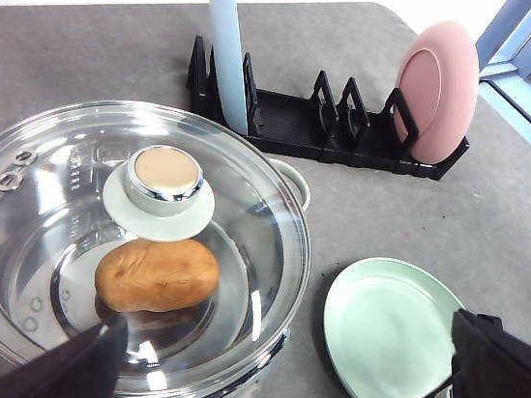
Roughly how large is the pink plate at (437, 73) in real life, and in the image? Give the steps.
Real span: about 18.8 cm
Edge pixels: (437, 23), (437, 161)
Span in the image = 161 - 23 = 138 px
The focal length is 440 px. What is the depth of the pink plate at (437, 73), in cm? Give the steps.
Depth = focal length * real span / span in the image = 440 * 18.8 / 138 = 59.9 cm
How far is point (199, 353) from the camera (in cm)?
37.5
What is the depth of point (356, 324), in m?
0.489
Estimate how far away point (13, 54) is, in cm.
55.0
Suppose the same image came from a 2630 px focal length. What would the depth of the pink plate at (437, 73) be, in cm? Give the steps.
Depth = focal length * real span / span in the image = 2630 * 18.8 / 138 = 358.3 cm
